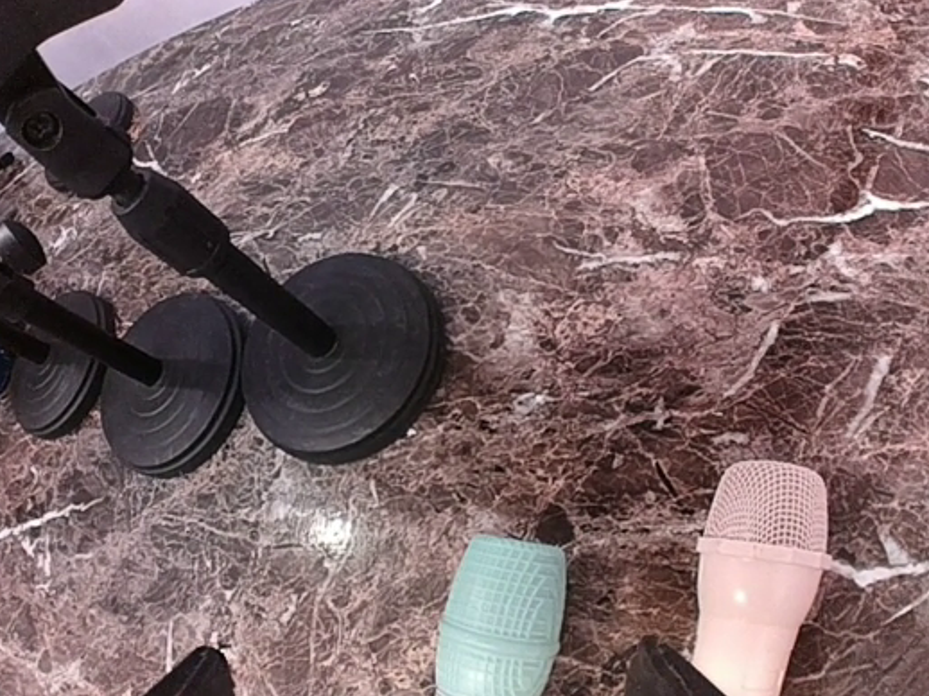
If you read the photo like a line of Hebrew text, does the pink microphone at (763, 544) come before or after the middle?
before

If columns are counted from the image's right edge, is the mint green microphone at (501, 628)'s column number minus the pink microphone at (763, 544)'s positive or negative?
positive

